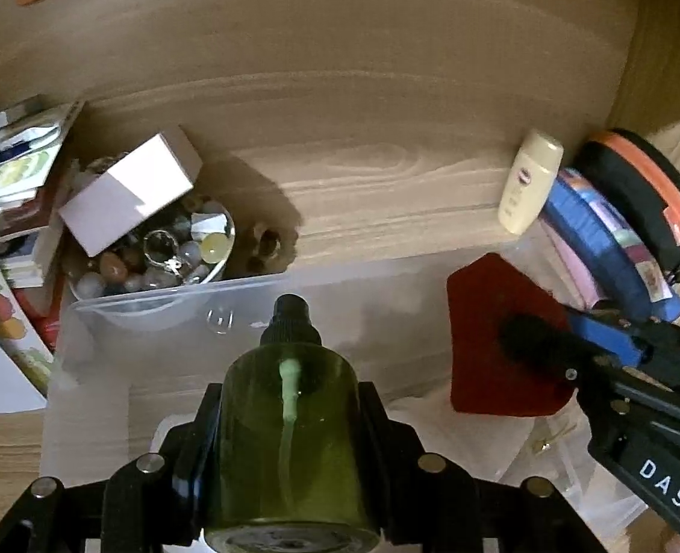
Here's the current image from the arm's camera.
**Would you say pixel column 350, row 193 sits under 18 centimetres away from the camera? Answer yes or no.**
no

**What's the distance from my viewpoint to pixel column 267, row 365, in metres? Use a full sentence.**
From the lens, pixel column 267, row 365 is about 0.096 metres away.

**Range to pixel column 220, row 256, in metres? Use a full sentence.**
Along the camera's viewing axis, pixel column 220, row 256 is 0.199 metres out.

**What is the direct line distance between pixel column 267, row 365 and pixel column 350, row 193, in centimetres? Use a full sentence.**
The segment joining pixel column 267, row 365 and pixel column 350, row 193 has a length of 22.6 centimetres.

